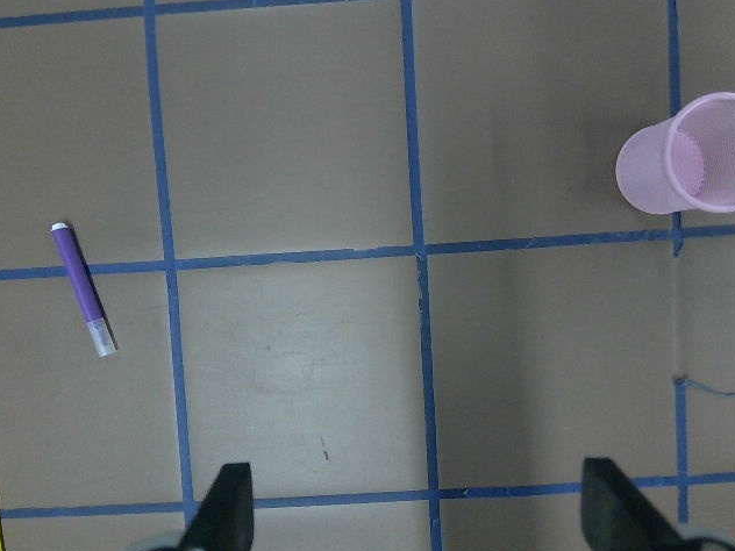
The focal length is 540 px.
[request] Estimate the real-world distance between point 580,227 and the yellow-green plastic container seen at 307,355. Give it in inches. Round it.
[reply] no yellow-green plastic container visible
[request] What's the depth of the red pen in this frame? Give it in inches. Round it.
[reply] not visible
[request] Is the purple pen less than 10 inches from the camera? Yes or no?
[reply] no
